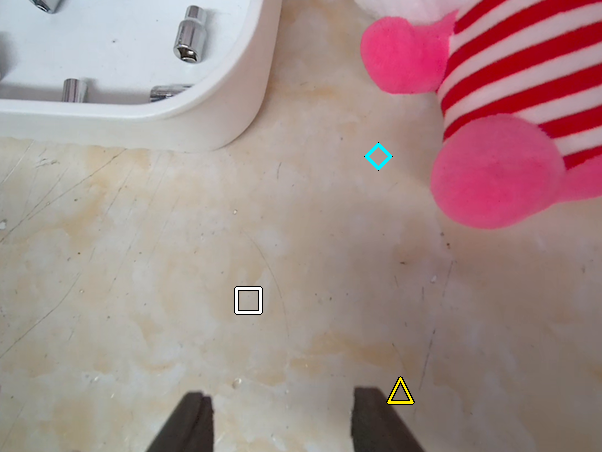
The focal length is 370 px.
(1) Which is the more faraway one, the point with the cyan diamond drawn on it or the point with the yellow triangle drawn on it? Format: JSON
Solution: {"value": "point with the cyan diamond drawn on it"}
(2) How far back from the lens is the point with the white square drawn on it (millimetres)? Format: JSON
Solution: {"value_mm": 194}
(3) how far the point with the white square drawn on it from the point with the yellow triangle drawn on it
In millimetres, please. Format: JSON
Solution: {"value_mm": 82}
